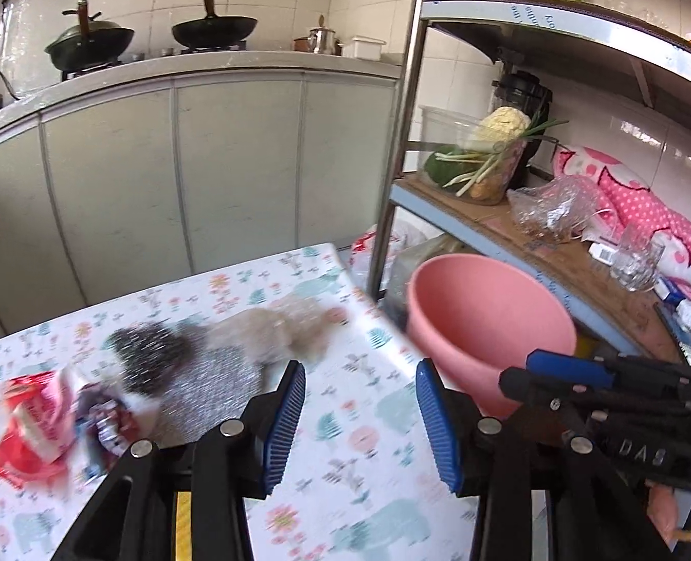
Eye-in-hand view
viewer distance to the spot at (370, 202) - 129.0 cm
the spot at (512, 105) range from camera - 56.2 cm
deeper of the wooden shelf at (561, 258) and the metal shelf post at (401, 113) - The metal shelf post
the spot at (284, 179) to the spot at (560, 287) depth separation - 61.5 cm
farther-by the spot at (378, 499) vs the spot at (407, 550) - 3.3 cm
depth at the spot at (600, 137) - 51.7 cm
